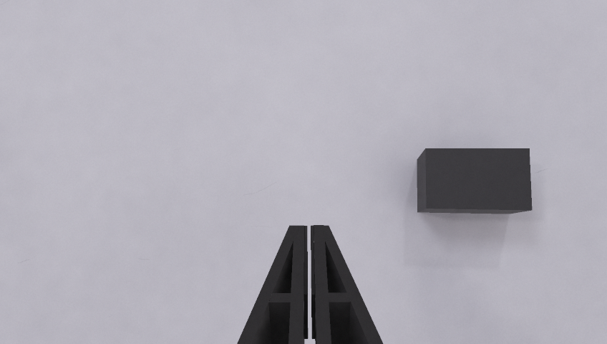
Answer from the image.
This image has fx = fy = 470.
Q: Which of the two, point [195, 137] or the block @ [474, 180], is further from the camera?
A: Point [195, 137].
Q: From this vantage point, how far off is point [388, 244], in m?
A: 0.222 metres.
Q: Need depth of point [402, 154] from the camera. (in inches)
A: 9.0 inches.
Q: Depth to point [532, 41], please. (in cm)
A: 22.8 centimetres.
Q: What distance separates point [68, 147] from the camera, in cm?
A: 24.8 centimetres.
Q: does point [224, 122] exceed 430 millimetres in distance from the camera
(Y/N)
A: N.
